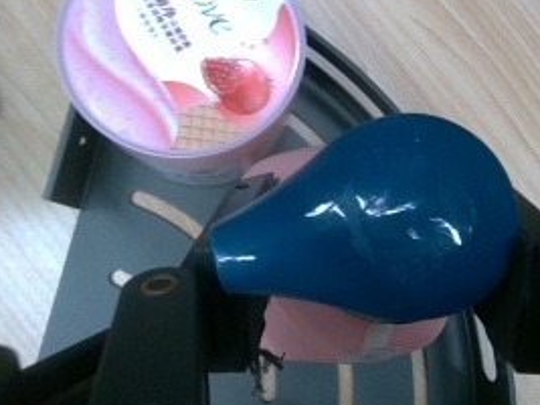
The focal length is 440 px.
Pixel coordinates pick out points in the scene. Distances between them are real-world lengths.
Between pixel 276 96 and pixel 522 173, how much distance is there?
0.540 ft

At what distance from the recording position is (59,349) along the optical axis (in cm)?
22.6

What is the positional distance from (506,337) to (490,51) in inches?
9.10

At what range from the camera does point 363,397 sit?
224 mm

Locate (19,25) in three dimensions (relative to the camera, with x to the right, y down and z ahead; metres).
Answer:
(-0.134, -0.096, 0.251)

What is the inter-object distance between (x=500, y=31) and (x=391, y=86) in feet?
0.270

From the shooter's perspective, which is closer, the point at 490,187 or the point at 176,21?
the point at 490,187

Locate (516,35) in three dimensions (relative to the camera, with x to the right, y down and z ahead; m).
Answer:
(0.154, -0.105, 0.255)

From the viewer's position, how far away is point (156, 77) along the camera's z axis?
173 millimetres

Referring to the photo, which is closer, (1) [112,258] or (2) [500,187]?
(2) [500,187]

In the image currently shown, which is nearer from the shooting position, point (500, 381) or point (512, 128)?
point (500, 381)

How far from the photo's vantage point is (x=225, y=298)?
81mm

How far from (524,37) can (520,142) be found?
6.9cm

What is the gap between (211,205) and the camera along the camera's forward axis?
237 mm

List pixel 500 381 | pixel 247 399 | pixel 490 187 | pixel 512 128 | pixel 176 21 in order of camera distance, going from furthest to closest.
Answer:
1. pixel 512 128
2. pixel 247 399
3. pixel 500 381
4. pixel 176 21
5. pixel 490 187

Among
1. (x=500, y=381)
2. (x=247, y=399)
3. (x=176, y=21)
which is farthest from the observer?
(x=247, y=399)

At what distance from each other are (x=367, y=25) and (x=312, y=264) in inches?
8.68

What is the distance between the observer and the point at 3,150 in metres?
0.241

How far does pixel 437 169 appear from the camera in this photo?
7.1cm

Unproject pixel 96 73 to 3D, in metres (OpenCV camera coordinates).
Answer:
(-0.065, -0.049, 0.173)

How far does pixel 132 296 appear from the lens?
0.235 feet

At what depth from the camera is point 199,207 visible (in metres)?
0.237

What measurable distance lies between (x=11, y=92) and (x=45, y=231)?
7.7 centimetres
